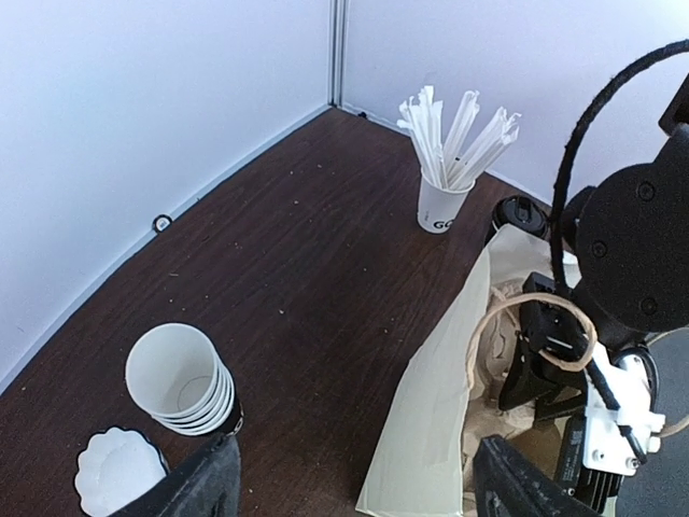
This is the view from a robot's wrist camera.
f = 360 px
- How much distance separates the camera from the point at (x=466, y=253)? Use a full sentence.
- The point at (x=466, y=253) has a depth from the camera of 59.8 cm.
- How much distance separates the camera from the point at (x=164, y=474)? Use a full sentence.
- The point at (x=164, y=474) has a depth from the camera of 33.4 cm.
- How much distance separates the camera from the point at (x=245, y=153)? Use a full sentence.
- The point at (x=245, y=153) has a depth from the camera of 73.3 cm.
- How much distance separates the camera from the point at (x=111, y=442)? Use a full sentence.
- The point at (x=111, y=442) has a depth from the camera of 35.5 cm.
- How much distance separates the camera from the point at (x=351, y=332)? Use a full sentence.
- The point at (x=351, y=332) has a depth from the camera of 50.3 cm.
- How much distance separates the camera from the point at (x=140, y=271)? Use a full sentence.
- The point at (x=140, y=271) has a depth from the camera of 54.0 cm.
